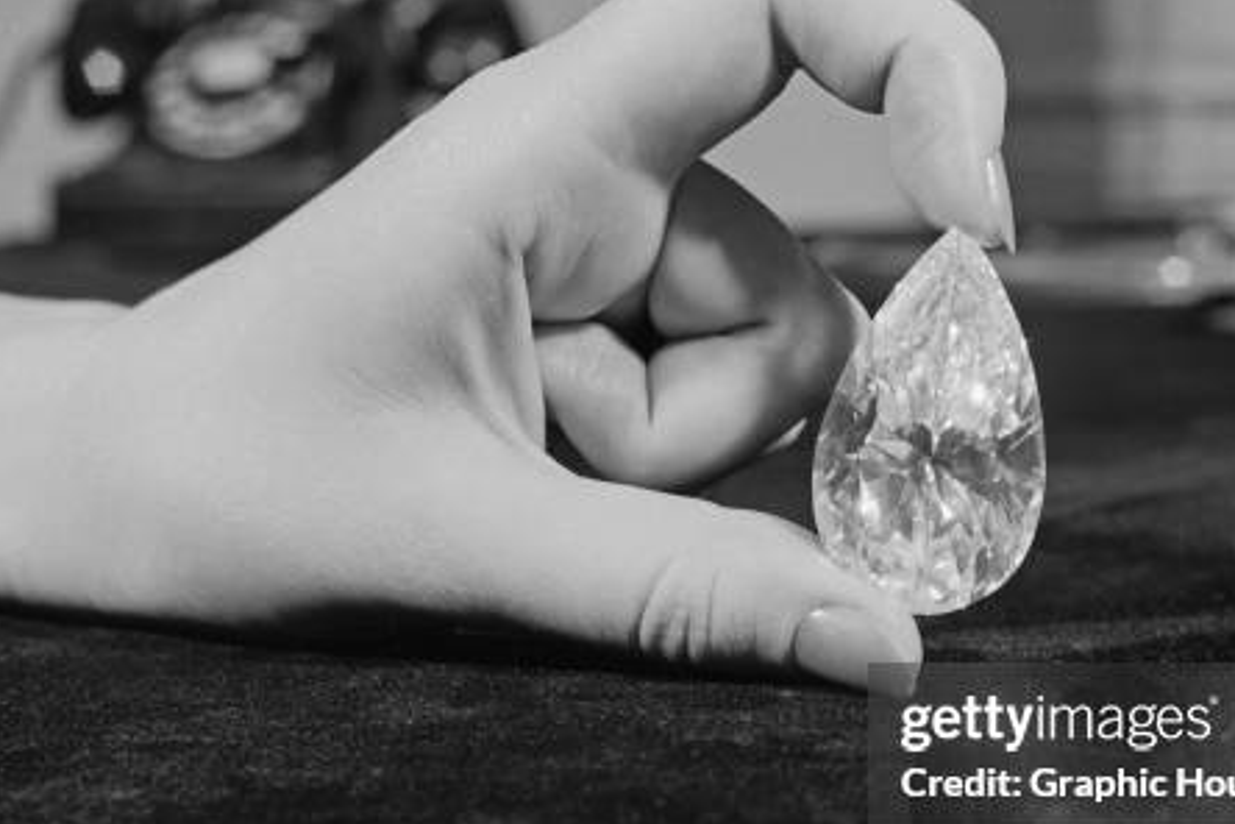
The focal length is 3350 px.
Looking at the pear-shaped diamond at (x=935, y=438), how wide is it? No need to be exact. 25 mm
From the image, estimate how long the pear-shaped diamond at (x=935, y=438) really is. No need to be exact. 43 mm
